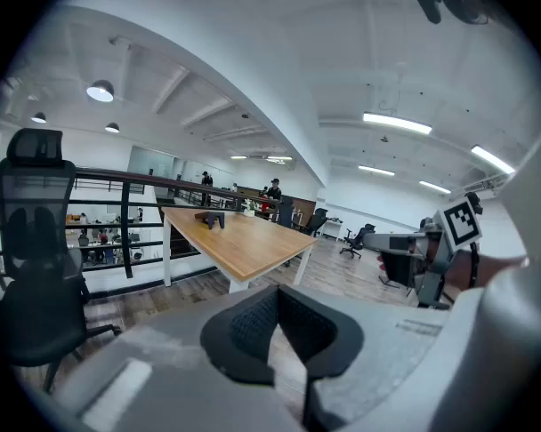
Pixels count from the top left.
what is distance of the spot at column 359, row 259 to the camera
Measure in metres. 3.535 m.
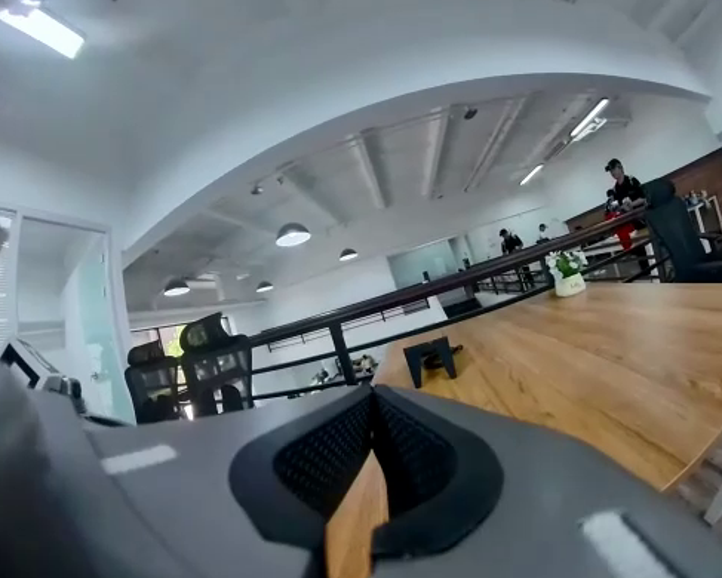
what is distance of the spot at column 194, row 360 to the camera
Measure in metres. 1.062 m.
